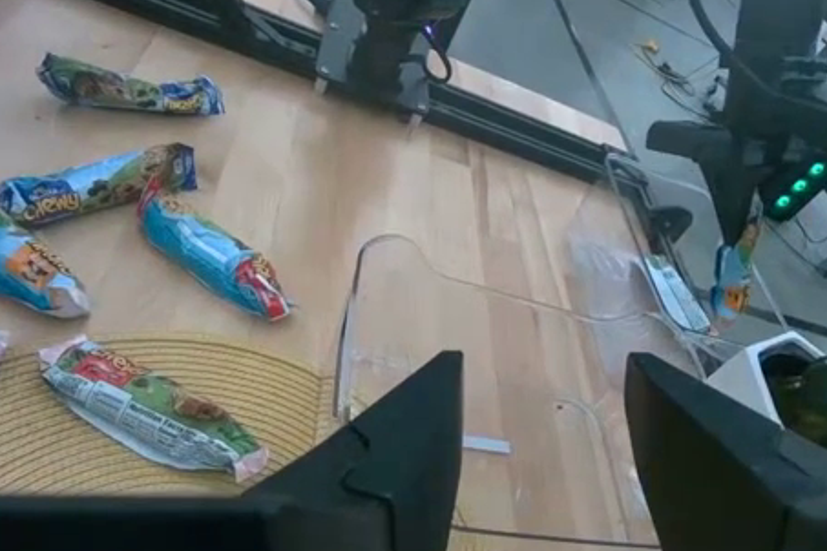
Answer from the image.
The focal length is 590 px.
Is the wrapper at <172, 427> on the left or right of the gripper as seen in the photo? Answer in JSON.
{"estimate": "left"}
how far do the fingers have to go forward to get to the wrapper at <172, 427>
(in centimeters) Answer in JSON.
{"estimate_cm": 16.9}
